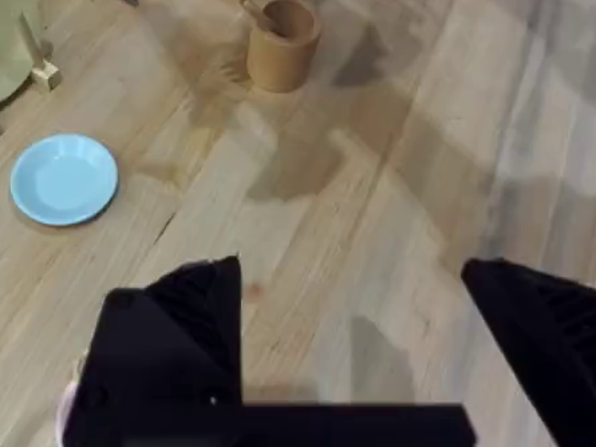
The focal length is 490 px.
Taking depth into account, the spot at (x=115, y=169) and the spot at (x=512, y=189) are 33.1 centimeters apart.
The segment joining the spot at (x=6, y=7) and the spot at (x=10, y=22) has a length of 1.0 centimeters.
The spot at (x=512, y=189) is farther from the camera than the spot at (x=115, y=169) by 8.0 centimeters.
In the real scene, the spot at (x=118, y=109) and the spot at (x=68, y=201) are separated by 9.6 centimeters, point to point.
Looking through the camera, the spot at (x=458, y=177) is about 43.7 centimeters away.
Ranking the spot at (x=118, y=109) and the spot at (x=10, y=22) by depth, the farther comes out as the spot at (x=118, y=109).
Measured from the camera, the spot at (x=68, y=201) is 35.0 centimeters away.
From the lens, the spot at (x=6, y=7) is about 33.6 centimeters away.
